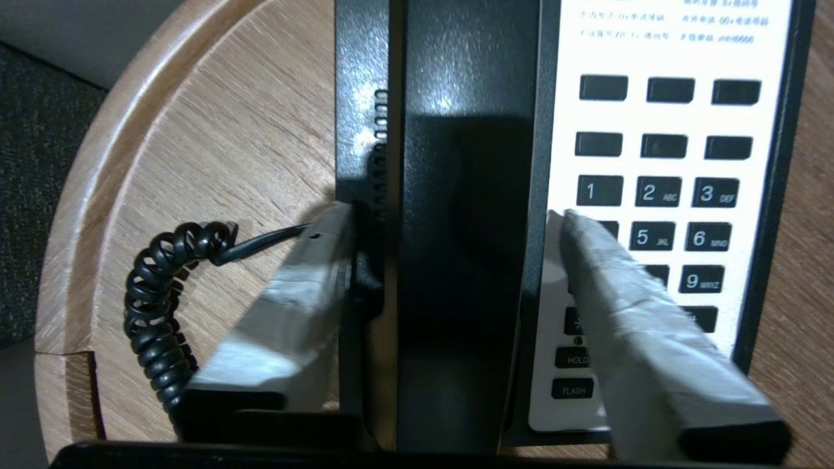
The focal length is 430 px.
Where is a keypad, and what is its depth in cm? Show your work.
Pixel: (702, 277)
Edges: (681, 279), (722, 279)
Apparent size = 722 − 681 = 41 px
Physical size ≈ 1.5 cm
Distance from the camera = focal length × physical size / apparent size = 430 × 1.5 / 41 = 15.7 cm
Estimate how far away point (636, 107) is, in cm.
13.9
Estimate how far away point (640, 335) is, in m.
0.07
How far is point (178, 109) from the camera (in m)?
0.18
